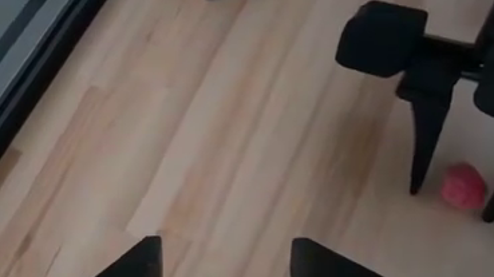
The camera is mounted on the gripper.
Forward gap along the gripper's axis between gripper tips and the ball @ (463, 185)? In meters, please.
Approximately 0.152 m
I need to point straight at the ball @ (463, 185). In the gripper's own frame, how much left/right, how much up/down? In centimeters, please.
Right: 15.9 cm, down: 3.4 cm
